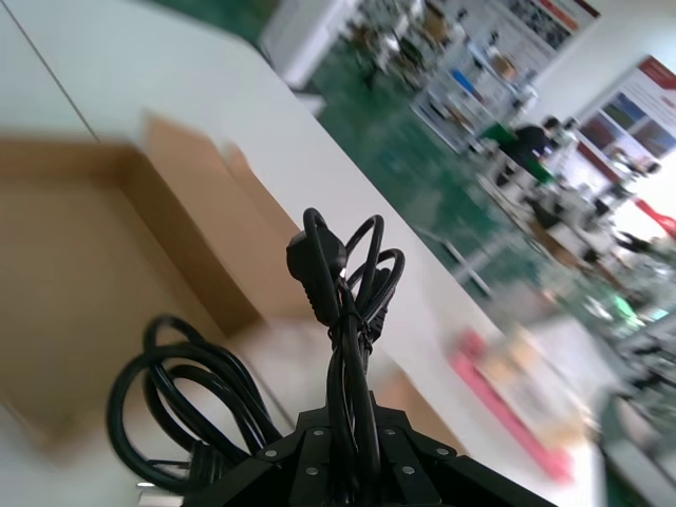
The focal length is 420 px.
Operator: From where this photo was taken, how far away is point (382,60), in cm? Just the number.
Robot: 259.6
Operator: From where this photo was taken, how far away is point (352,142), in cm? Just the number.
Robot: 345.7
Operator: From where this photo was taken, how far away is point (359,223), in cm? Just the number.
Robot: 75.5
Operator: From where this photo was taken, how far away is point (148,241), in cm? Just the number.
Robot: 42.1
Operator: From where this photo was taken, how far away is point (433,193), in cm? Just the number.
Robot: 392.2
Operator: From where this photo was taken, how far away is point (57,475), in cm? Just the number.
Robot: 25.9
